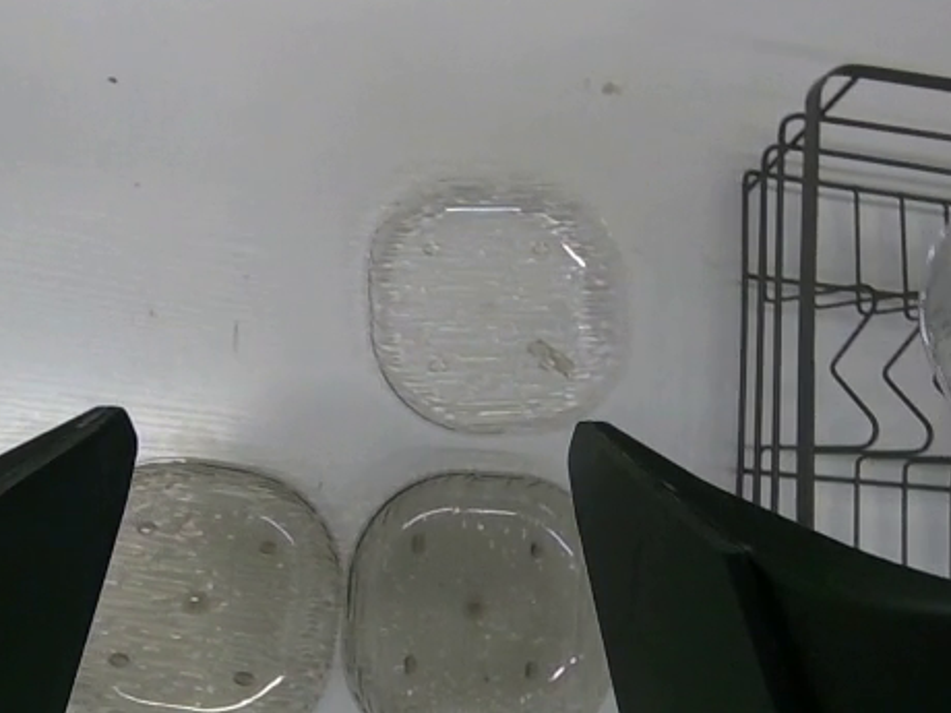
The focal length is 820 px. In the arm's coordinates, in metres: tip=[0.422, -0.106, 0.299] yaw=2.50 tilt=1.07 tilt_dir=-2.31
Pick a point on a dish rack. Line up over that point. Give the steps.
Dish rack: at (856, 451)
Where the gripper would land: (281, 465)
Gap right in the image ≈ 0.326 m
Gap up in the image ≈ 0.009 m
Image right, in the arm's axes = (cos(yaw), sin(yaw)) = (cos(2.50), sin(2.50)) = (-0.801, 0.598)
Image up, in the arm's axes = (-sin(yaw), cos(yaw)) = (-0.598, -0.801)
Move = gap right * image right + gap up * image up = 0.326 * (-0.801, 0.598) + 0.009 * (-0.598, -0.801) = (-0.267, 0.188) m
Goal = tip + move = (0.422, -0.106) + (-0.267, 0.188) = (0.155, 0.082) m
Distance to move = sqrt((-0.267)^2 + 0.188^2) = 0.327 m
Lined up already (within 0.02 m)? 0.327 >= 0.02, so no
